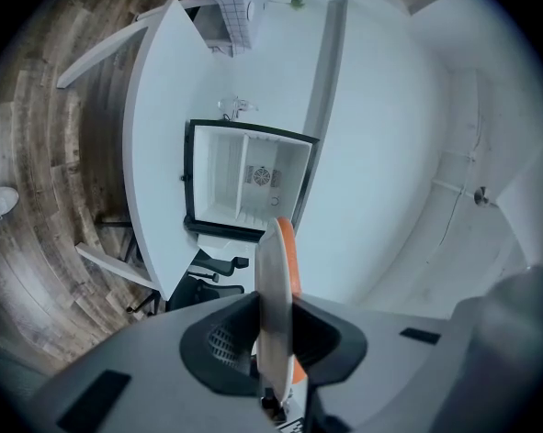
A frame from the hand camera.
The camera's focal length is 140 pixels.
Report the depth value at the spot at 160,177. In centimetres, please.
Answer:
35 centimetres
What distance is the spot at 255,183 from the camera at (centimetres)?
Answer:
71 centimetres
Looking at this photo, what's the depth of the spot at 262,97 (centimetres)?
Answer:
94 centimetres
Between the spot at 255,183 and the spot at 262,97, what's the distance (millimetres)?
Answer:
831 millimetres
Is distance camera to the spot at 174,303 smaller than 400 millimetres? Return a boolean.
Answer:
false
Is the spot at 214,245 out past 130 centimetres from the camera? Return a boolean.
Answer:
false
